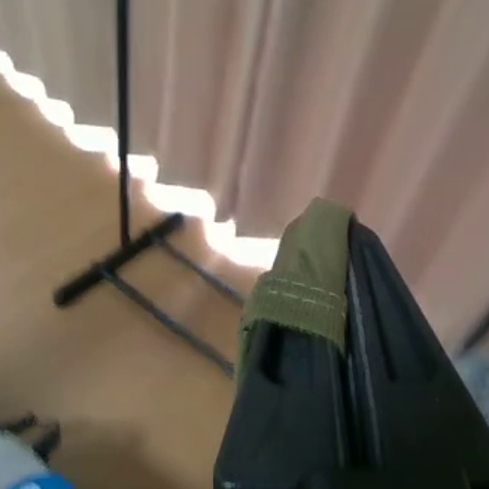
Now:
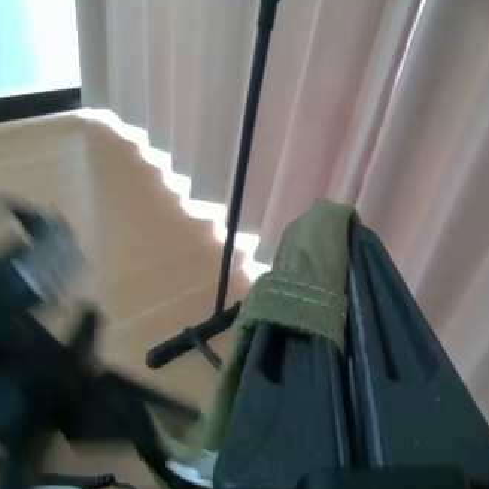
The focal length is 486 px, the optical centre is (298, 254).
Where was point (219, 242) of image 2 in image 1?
[115, 170]
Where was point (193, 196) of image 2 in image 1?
[77, 122]
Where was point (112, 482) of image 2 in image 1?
[34, 422]
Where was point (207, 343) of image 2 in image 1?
[117, 274]
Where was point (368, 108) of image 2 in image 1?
[252, 3]
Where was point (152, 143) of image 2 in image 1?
[18, 68]
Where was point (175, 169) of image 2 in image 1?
[50, 95]
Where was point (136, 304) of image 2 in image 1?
[33, 245]
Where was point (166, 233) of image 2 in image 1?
[55, 166]
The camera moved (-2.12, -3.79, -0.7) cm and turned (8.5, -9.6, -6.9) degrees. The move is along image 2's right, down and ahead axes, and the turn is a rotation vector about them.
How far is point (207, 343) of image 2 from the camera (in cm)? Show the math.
Match in image 1: (117, 274)
Lens distortion: small
With the camera's turn undone = (117, 274) rotated by (-8.5, 9.6, 6.9) degrees = (198, 328)
Parallax in y = 328 − 343 = -15 px
Pixels from centre = 328 − 254 = 74 px
Depth = (focal length × move down − pixels from centre × move ahead) / parallax = (486 × (-3.79) − 74 × (-0.7)) / (-15) = (-1841.94 − (-51.8)) / (-15) = -1790.14 / (-15) = 119.3 cm
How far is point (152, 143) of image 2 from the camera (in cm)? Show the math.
Match in image 1: (18, 68)
Lens distortion: too large to triangulate
Estimated depth ≈ 174.1 cm
